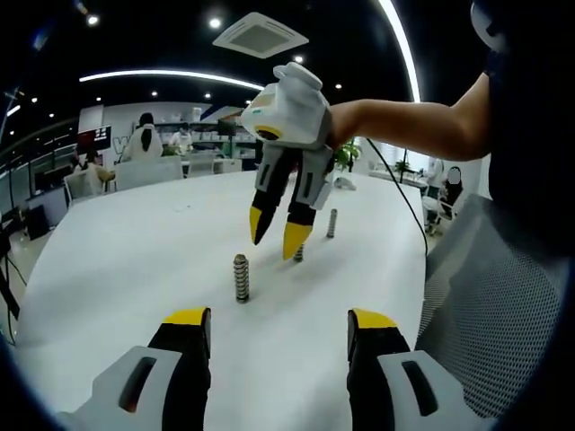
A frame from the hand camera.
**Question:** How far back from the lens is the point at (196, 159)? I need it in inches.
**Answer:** 104.7 inches

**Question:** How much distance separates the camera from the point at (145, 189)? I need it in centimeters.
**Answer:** 77.2 centimeters

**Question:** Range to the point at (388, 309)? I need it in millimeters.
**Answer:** 190 millimeters

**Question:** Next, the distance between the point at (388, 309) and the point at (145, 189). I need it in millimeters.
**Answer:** 1050 millimeters

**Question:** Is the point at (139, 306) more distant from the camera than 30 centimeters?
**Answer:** nope

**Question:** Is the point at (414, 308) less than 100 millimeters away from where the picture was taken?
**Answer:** nope

